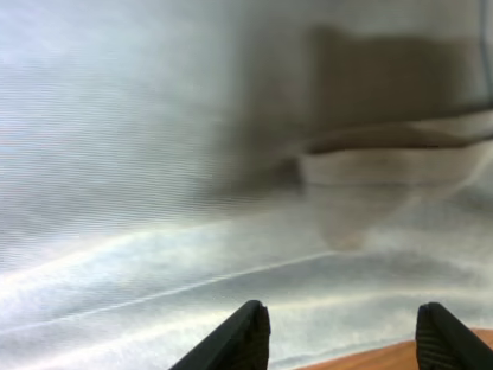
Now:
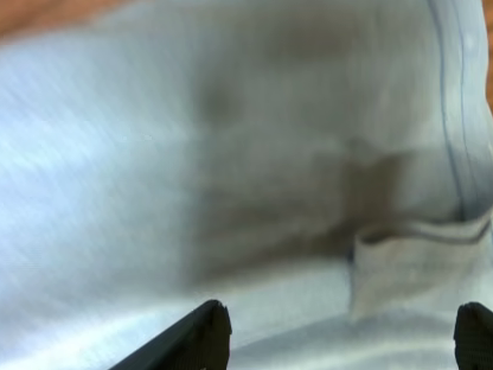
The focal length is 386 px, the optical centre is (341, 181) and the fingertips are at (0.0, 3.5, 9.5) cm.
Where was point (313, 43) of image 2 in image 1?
out of view
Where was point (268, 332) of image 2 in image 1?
[266, 265]
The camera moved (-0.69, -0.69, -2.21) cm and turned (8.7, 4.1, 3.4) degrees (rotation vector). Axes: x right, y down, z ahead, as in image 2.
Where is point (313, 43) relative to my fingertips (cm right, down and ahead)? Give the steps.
In image 1: out of view, so can't triangulate
Estimated depth ≈ 13.0 cm
Right of the camera = (x − centre x) × depth / focal length = (313 − 341) × 13.0 / 386 = -0.9 cm
Down from the camera = (y − centre y) × depth / focal length = (43 − 181) × 13.0 / 386 = -4.6 cm
From the fingertips = (right, down, depth) − fingertips = (-0.9, -4.6, 13.0) − (0.0, 3.5, 9.5) = (-0.9, -8.1, 3.5) cm
Between the fingers? no
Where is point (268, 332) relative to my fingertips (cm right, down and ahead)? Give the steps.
In image 1: (266, 265)
Lens distortion: small
Corrected for the turn = (266, 265) rotated by (-8.7, -4.1, -3.4) degrees = (240, 337)
Shift in x = 240 − 268 = -28 px
Pixels from centre = 240 − 341 = -101 px
Depth = (focal length × move right − pixels from centre × move ahead) / shift = (386 × (-0.69) − (-101) × (-2.21)) / (-28) = (-266.34 − 223.21) / (-28) = -489.55 / (-28) = 17.5 cm
Right of the camera = (x − centre x) × depth / focal length = (268 − 341) × 17.5 / 386 = -3.3 cm
Down from the camera = (y − centre y) × depth / focal length = (332 − 181) × 17.5 / 386 = 6.8 cm
From the fingertips = (right, down, depth) − fingertips = (-3.3, 6.8, 17.5) − (0.0, 3.5, 9.5) = (-3.3, 3.3, 8.0) cm
Between the fingers? no
